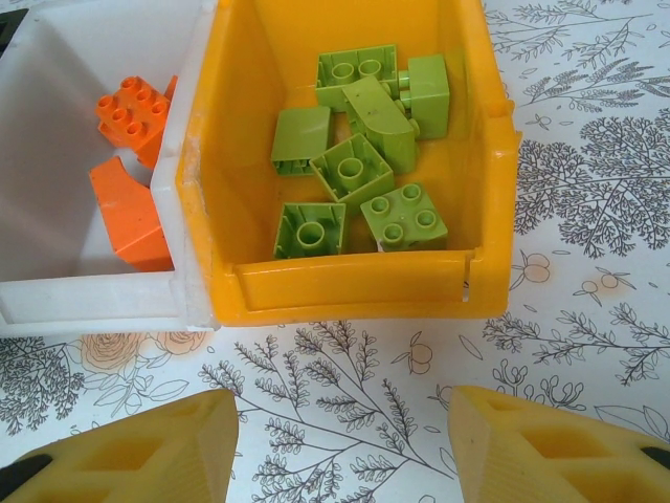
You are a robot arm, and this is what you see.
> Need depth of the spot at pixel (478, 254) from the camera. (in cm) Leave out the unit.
14.8
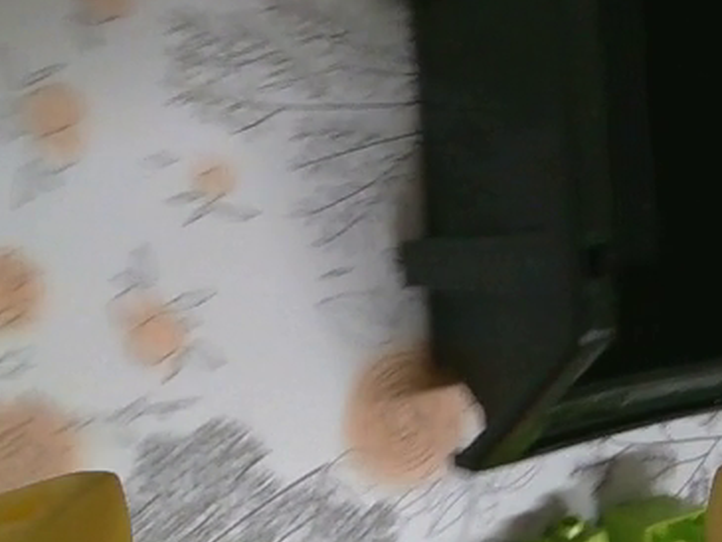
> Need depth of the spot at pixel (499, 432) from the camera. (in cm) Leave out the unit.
19.2
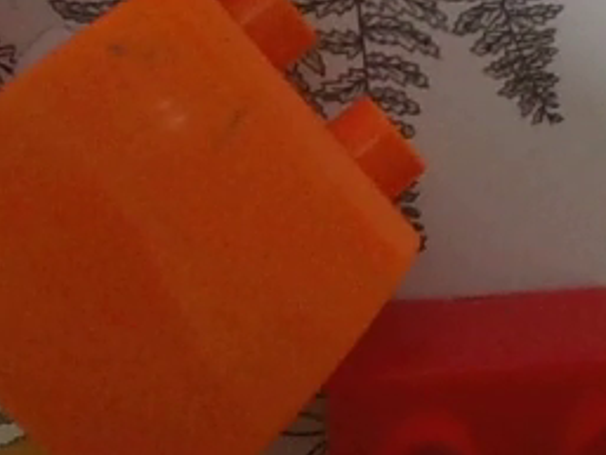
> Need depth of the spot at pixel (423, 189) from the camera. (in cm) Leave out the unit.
9.6
